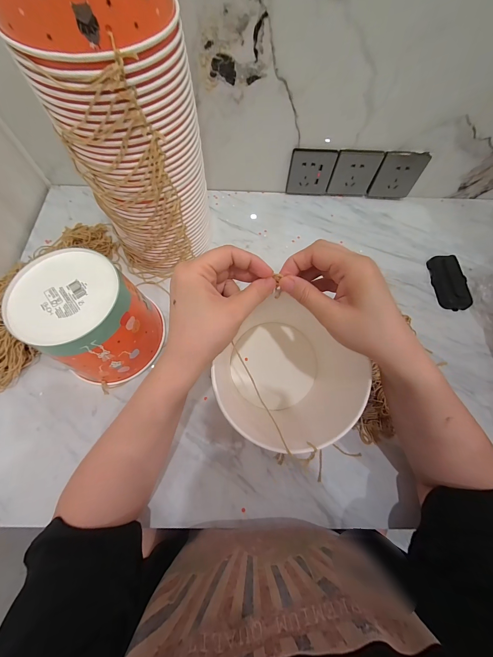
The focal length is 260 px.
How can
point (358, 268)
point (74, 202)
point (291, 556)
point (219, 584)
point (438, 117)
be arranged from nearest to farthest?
1. point (358, 268)
2. point (219, 584)
3. point (291, 556)
4. point (438, 117)
5. point (74, 202)

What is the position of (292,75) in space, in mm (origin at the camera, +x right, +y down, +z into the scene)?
(68, -374, 379)

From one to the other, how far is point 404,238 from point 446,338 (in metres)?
0.22

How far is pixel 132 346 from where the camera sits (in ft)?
1.16

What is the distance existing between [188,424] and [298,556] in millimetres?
203

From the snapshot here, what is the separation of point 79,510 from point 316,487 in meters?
0.28

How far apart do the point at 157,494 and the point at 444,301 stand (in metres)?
0.55

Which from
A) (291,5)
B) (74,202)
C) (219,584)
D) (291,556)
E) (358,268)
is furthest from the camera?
(74,202)

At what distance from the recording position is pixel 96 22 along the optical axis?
7.70 inches

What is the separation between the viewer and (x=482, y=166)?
49.8cm

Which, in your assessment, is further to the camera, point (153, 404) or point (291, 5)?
point (291, 5)

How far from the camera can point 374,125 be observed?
43.4 centimetres

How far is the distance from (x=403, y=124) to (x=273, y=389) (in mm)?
498

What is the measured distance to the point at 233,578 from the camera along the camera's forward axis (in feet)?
0.77

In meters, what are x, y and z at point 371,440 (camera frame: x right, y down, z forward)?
(0.183, 0.164, 0.376)

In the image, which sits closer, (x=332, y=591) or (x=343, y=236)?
(x=332, y=591)

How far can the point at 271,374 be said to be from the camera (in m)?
0.39

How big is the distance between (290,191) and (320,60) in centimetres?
20.7

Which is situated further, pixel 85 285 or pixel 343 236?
pixel 343 236

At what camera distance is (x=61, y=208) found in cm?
51.5

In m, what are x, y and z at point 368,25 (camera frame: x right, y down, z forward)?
(0.156, -0.388, 0.329)

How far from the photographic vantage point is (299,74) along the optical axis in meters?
0.38

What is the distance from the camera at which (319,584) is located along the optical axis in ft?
0.76
